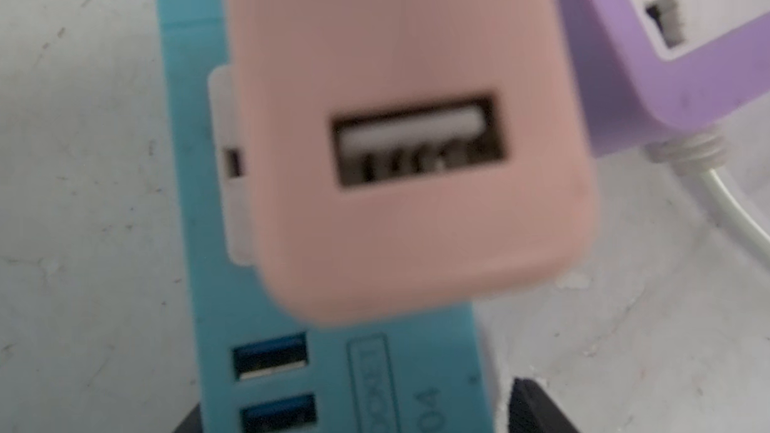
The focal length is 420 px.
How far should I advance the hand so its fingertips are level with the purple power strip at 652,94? 2.0 centimetres.
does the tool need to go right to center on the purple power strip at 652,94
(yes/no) Yes.
